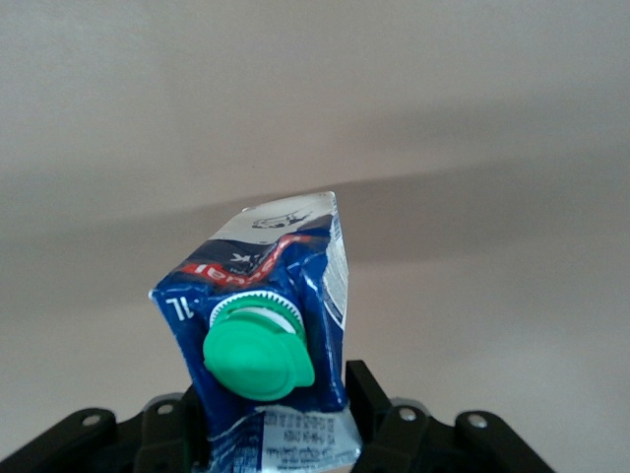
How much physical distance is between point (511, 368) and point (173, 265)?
1.357 ft

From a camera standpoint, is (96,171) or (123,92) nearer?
(123,92)

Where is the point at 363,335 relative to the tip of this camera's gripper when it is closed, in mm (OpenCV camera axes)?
(63, 50, 267)

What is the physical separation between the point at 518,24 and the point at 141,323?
0.45 metres

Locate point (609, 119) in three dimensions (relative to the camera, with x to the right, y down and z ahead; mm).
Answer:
(264, -107, 341)

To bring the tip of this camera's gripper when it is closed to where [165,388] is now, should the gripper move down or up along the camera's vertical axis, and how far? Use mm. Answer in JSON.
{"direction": "down", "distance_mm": 119}

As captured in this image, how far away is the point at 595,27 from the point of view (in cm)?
30.8

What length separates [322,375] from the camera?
118mm

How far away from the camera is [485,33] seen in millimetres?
305

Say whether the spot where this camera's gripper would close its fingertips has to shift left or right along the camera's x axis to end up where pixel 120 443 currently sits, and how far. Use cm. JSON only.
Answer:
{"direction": "left", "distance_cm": 4.2}

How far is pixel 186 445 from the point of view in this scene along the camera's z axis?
96mm

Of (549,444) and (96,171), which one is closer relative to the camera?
(96,171)

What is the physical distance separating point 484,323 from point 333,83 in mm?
311

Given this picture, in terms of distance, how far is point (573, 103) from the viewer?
1.093ft

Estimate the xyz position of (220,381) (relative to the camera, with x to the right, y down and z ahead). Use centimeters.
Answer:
(-3.0, 4.4, 11.6)

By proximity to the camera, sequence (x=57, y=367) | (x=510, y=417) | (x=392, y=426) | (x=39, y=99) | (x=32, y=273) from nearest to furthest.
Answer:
1. (x=392, y=426)
2. (x=39, y=99)
3. (x=32, y=273)
4. (x=57, y=367)
5. (x=510, y=417)

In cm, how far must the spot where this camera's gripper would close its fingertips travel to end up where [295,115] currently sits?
23.0

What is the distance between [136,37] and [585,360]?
23.18 inches

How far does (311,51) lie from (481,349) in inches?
14.73

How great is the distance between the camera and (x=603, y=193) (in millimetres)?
372

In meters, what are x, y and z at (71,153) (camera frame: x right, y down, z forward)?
(-0.214, -0.074, 0.328)

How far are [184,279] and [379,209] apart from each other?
10.68 inches

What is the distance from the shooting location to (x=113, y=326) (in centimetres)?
40.7

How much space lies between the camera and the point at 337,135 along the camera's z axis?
0.33m

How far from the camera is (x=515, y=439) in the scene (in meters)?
0.10

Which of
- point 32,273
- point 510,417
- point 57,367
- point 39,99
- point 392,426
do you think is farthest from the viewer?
point 510,417

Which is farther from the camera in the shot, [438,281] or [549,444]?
[549,444]
